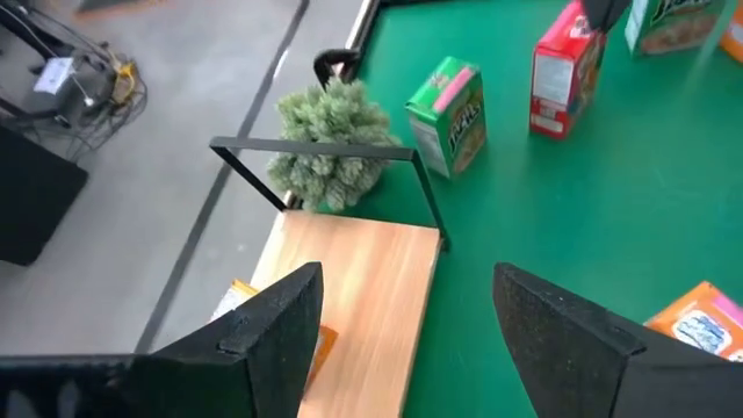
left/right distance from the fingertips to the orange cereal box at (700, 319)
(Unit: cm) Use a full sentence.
The lateral shift required before the jaws line up with the orange cereal box at (700, 319) is 17.9 centimeters to the right.

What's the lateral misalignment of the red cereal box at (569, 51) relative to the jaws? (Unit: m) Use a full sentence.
Measured sideways from the fingers, the position of the red cereal box at (569, 51) is 0.163 meters to the right.

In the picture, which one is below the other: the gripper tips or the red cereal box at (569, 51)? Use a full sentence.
In the picture, the gripper tips are below the red cereal box at (569, 51).

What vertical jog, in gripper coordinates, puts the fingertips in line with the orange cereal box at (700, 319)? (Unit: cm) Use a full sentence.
The up/down move of the end effector in its own frame that lines it up with the orange cereal box at (700, 319) is 7.7 centimeters down.

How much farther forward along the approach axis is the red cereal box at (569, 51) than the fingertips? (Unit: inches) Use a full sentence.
The forward offset of the red cereal box at (569, 51) from the gripper's fingertips along the gripper's pointing direction is 10.5 inches.

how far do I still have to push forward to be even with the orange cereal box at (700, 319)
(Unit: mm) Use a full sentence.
The axial distance from the jaws to the orange cereal box at (700, 319) is 86 millimeters.

